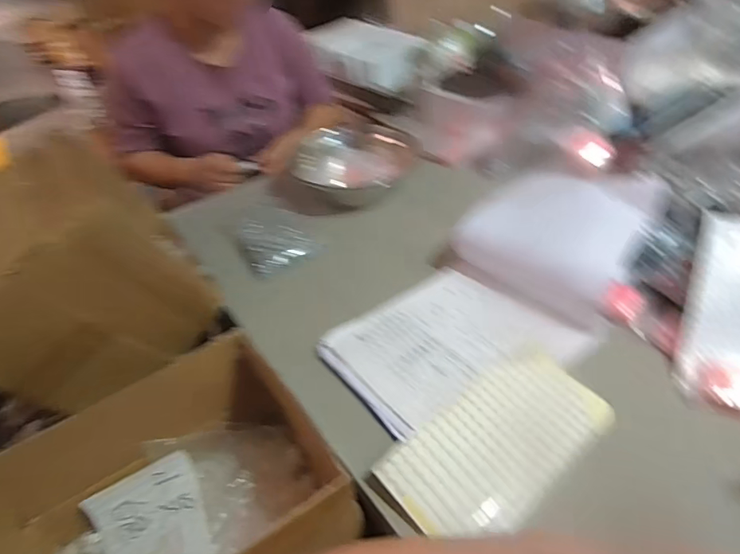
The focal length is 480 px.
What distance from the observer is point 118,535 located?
571 millimetres

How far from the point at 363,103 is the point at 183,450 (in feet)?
3.577

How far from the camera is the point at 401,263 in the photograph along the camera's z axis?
89.9cm

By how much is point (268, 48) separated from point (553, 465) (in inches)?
35.68

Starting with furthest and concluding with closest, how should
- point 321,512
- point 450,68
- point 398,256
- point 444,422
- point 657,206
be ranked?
1. point 450,68
2. point 398,256
3. point 657,206
4. point 444,422
5. point 321,512

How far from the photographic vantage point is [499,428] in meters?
0.495

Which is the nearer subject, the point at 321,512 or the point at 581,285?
the point at 321,512

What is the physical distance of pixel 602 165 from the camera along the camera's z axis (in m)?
0.775

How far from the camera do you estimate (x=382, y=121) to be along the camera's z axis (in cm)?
127.3

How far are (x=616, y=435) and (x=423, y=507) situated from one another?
215 mm

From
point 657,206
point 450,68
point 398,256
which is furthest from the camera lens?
point 450,68

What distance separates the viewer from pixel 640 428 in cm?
49.5

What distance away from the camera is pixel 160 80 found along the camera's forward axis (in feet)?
3.273

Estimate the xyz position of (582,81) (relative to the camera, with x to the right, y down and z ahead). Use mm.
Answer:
(369, -339, 829)

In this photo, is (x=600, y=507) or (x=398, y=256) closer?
(x=600, y=507)

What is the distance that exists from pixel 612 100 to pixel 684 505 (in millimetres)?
660

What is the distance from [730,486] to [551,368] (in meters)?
0.188

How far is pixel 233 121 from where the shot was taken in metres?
0.984

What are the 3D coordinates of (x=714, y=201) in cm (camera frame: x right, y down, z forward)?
(46.5, -10.2, 64.5)

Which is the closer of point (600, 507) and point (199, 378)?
point (600, 507)

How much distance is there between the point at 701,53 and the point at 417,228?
1.788 ft

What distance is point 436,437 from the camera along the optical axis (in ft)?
1.570

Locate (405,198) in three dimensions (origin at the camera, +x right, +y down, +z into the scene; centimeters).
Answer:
(6.7, -14.6, 88.8)
